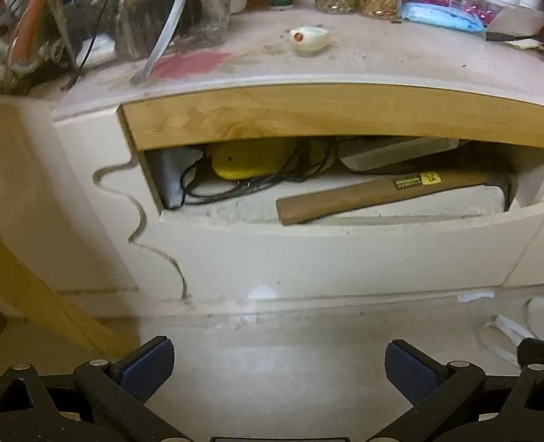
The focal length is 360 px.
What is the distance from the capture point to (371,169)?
1.484 feet

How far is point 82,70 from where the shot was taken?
1.085 ft

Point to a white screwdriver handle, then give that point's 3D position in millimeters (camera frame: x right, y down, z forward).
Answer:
(311, 40), at (32, -155, 274)

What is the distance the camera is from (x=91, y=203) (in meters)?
0.346

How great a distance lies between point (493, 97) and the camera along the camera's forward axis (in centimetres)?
25.8

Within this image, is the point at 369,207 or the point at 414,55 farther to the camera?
the point at 369,207

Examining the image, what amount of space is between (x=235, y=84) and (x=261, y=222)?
0.556 feet

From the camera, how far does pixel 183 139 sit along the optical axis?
30.5 cm

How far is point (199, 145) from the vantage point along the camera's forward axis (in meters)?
0.406

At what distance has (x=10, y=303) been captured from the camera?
0.264 meters

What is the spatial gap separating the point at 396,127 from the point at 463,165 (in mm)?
193

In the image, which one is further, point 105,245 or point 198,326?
point 198,326

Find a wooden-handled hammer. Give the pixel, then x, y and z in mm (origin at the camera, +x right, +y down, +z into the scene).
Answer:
(382,197), at (125, -28, 391)

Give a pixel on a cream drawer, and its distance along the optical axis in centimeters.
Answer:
(330, 249), 39.6 centimeters

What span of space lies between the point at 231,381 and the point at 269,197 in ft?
0.861

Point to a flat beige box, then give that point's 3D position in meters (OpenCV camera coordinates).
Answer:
(397, 154), at (0.152, -0.084, 0.414)

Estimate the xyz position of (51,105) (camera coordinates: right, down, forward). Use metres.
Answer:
(-0.217, -0.120, 0.290)

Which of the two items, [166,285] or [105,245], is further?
[166,285]

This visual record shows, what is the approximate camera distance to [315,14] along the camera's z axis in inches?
16.71

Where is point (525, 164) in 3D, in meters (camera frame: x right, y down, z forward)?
(0.332, -0.086, 0.380)

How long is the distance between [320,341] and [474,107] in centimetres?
37.8
